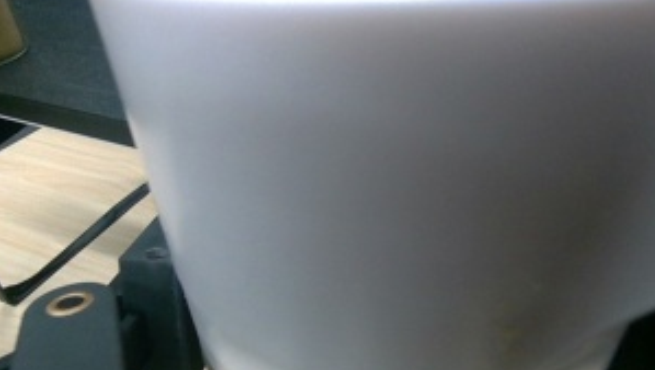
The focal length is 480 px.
Tell me the distance between point (268, 309) and point (1, 36). Measure in cm.
Around 27.3 centimetres.
Tell me the distance between point (649, 325) and point (502, 71). Measure in cm.
Around 5.8 centimetres.
Tell me the distance between point (23, 272) and point (7, 112). Measure in cm.
Around 25.5 centimetres.
How far back is point (7, 112) relative to point (502, 71), as seen by the camera? Measure in cm.
By about 19.7 centimetres.
How far into the scene is point (649, 325), counting from the camera? Measure in cm.
About 7.2 centimetres.
Which one's further back, point (1, 36) or point (268, 309)?
Point (1, 36), it's more distant.
